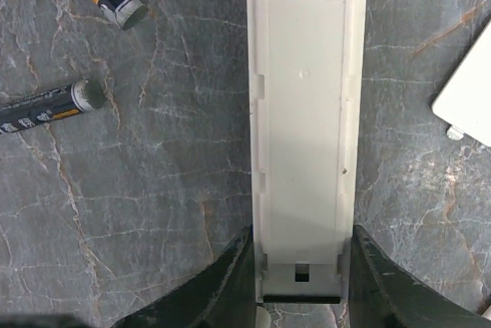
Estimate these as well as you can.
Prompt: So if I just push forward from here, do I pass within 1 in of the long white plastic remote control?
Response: nope

